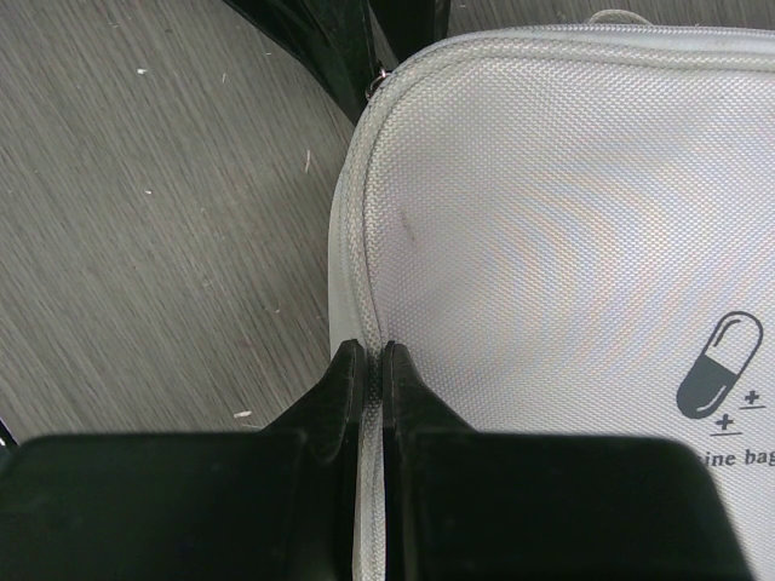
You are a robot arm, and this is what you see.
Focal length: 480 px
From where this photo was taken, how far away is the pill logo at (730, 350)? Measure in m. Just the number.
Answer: 0.166
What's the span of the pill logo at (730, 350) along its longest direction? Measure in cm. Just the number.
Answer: 4.1
